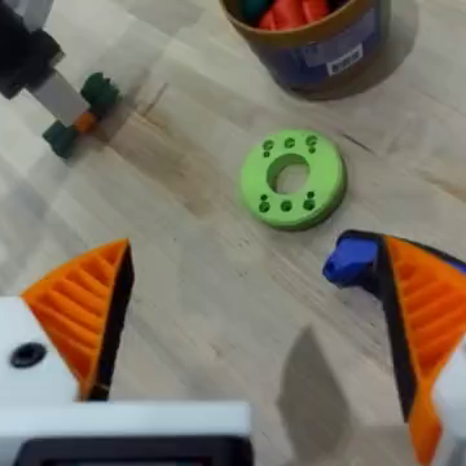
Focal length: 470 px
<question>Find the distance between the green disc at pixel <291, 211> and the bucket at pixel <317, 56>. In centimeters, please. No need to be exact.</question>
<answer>approx 12 centimeters</answer>
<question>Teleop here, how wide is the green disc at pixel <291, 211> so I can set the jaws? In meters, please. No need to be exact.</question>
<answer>Close to 0.09 meters.</answer>
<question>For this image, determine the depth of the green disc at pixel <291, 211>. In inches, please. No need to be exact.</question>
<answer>It's roughly 15 inches from the lens.</answer>
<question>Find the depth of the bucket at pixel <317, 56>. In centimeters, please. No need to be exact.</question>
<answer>I'd estimate 37 centimeters.</answer>
